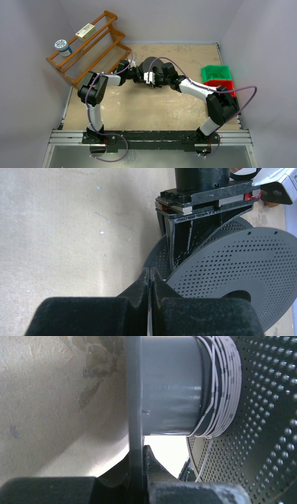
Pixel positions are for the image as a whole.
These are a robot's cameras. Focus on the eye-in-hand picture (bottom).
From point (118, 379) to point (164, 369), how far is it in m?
0.107

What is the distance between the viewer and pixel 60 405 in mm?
131

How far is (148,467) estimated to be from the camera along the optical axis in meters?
0.091

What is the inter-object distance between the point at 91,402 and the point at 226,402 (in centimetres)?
12.1

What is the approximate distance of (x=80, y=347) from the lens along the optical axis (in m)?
0.139

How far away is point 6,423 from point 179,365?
11.4 cm

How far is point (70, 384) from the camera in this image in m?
0.136

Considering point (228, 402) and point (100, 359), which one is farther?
point (100, 359)

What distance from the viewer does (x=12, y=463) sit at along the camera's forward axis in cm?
10.8

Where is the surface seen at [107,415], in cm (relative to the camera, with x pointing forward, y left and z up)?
(18.2, 4.7, 0.5)

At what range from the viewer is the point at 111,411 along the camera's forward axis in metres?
0.187

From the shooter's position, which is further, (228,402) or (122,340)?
(122,340)

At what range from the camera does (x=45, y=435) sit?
0.408 ft

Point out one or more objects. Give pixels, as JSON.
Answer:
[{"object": "pale thin cable", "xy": [222, 385]}]

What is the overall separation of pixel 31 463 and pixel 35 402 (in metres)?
0.045

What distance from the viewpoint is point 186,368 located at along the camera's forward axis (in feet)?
0.318

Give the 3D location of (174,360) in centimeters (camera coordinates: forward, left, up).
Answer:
(9.6, -1.5, 3.5)

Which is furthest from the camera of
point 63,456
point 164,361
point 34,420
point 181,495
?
point 63,456
